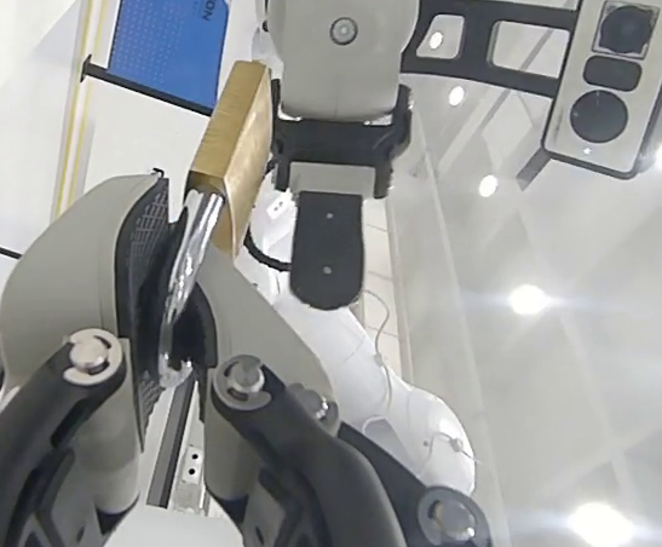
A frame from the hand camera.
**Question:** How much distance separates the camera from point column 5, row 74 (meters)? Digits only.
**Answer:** 0.41

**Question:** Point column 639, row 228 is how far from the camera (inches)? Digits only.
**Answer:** 346

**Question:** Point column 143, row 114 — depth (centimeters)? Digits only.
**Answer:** 375

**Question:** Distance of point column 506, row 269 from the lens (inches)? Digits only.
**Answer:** 384

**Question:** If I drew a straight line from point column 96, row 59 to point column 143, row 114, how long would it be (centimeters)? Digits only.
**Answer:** 48

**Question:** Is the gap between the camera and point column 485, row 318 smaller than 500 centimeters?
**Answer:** No

